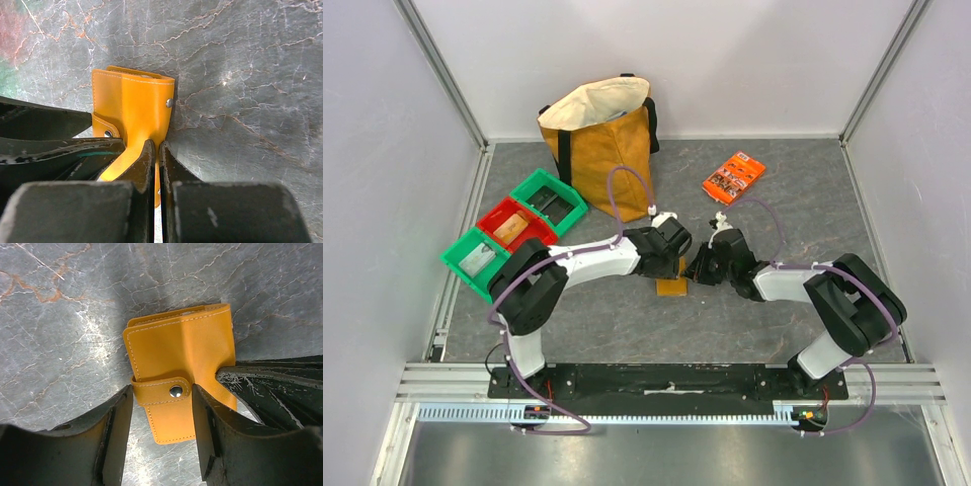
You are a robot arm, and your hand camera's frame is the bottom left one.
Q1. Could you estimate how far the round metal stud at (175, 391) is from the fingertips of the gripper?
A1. 1.2 cm.

